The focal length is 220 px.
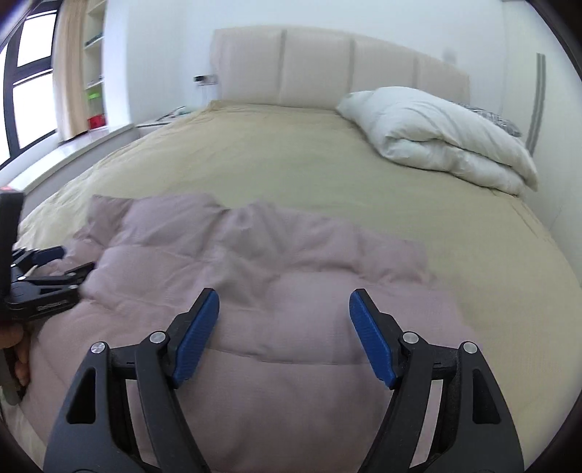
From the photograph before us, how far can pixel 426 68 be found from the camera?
2.942ft

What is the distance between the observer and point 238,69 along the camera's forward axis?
115.0cm

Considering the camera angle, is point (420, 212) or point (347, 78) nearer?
point (420, 212)

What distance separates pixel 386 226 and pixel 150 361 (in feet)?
1.073

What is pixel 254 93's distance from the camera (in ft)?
3.985

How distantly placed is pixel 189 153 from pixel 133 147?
280 millimetres

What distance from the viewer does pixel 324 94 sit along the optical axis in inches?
44.06

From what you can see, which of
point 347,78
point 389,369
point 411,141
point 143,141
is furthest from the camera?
point 347,78

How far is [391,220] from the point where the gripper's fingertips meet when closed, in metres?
0.264

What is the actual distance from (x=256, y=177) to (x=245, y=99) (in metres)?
1.154

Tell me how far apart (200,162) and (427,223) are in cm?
47.3

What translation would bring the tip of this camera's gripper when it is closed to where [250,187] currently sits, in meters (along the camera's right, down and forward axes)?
(-0.062, -0.119, 0.250)

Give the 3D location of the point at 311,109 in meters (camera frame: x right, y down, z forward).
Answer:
(0.145, -0.718, 1.143)

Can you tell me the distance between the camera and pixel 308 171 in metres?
0.454

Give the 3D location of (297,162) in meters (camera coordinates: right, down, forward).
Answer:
(0.026, -0.167, 0.496)

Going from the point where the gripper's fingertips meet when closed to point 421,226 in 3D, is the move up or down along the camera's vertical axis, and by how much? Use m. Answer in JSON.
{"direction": "up", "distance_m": 0.050}

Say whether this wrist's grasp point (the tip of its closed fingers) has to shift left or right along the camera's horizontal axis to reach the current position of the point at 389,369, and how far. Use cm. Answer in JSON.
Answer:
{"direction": "right", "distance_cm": 3.4}

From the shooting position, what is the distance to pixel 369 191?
402 mm

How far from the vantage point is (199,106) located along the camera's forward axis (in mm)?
1438

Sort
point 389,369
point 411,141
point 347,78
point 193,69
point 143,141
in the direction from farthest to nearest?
1. point 193,69
2. point 347,78
3. point 143,141
4. point 411,141
5. point 389,369

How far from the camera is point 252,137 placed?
0.646 metres

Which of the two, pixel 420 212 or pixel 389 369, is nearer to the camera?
pixel 389 369

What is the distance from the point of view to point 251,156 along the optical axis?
50.6 centimetres

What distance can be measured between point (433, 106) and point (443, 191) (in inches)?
9.75

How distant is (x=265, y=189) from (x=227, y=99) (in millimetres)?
1271

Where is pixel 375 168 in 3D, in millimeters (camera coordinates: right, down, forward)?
(219, -163, 503)
